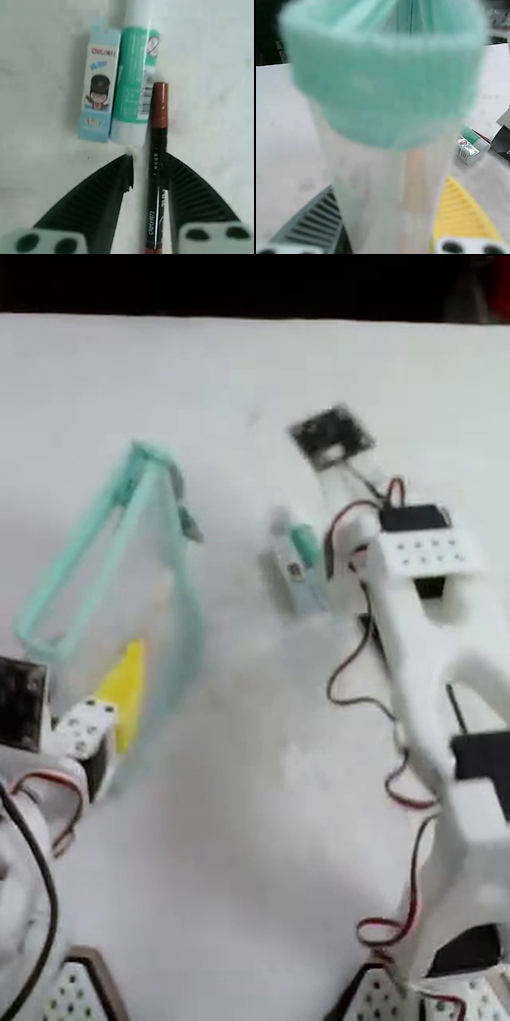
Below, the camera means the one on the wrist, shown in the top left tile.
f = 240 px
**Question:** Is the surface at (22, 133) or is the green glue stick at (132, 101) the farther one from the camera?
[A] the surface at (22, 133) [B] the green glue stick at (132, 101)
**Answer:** A

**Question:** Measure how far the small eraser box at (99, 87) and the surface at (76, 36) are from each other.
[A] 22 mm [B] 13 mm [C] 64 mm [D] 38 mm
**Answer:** D

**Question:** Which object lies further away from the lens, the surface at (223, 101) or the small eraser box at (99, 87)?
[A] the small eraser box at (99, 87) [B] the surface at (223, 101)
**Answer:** B

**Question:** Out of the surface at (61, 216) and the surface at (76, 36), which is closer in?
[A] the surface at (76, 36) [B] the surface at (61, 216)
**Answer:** B

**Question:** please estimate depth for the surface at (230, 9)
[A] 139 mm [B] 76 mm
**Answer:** A

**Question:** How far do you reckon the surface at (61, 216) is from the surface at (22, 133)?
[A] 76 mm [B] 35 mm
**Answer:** A

